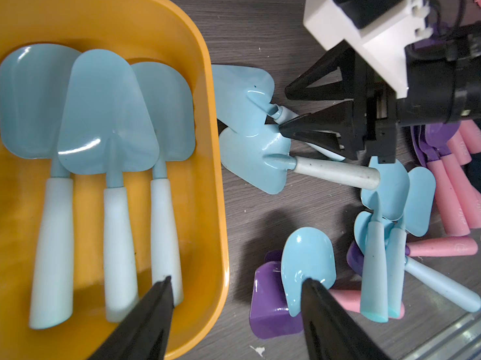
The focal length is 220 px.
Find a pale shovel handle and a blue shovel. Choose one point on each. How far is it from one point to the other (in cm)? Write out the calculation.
Pale shovel handle: at (361, 177), depth: about 24.8 cm
Blue shovel: at (108, 142), depth: about 16.8 cm
Gap across the image: about 24.2 cm
Depth gap = 24.8 - 16.8 = 8.0 cm
Straight-line distance = sqrt(gap across the image^2 + depth gap^2) = sqrt(24.2^2 + 8.0^2) = 25.5 cm
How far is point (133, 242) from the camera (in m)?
0.200
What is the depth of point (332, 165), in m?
0.248
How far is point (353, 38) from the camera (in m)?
0.129
